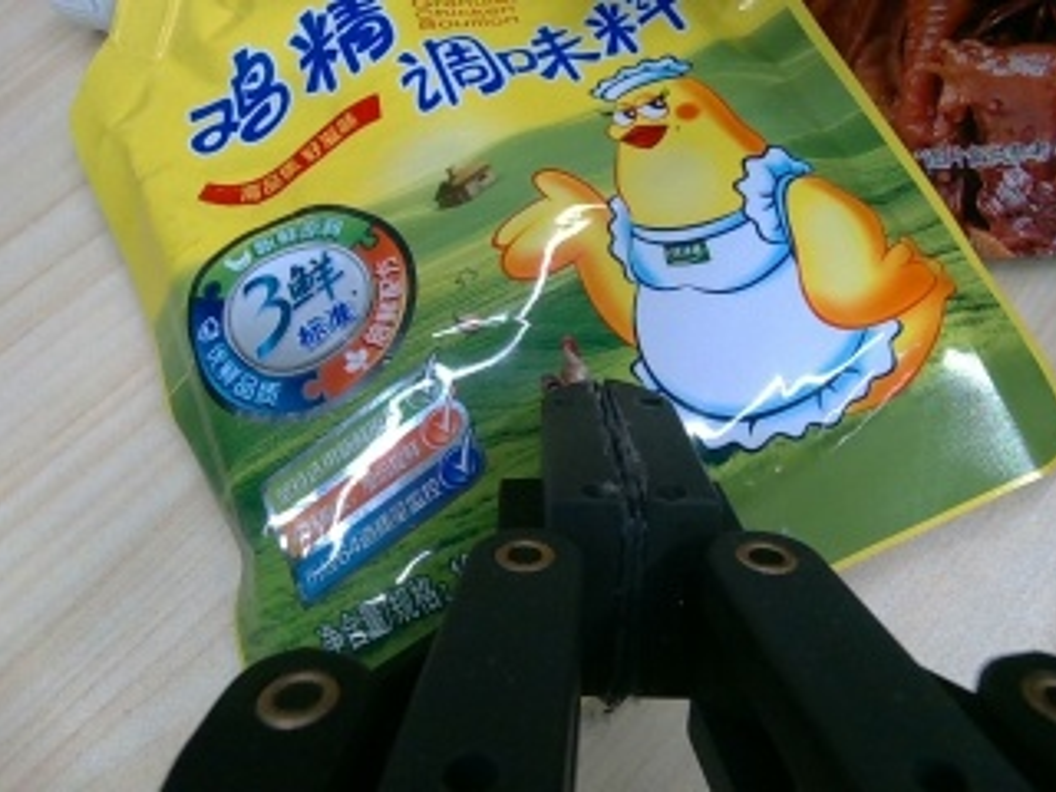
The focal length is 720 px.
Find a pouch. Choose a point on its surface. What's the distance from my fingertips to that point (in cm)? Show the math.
Where the fingertips would meet: at (599, 444), depth ≈ 11.4 cm
Pouch: at (499, 212), depth ≈ 12.2 cm
Forward = object depth - fingertip depth = 12.2 - 11.4 = 0.8 cm
Right of the fingertips ≈ -1.6 cm
Down from the fingertips ≈ -3.9 cm
Distance = sqrt(forward^2 + right^2 + down^2) = sqrt(0.8^2 + (-1.6)^2 + (-3.9)^2) = 4.3 cm
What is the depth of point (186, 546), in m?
0.131
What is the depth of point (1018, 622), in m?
0.114
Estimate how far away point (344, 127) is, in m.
0.136
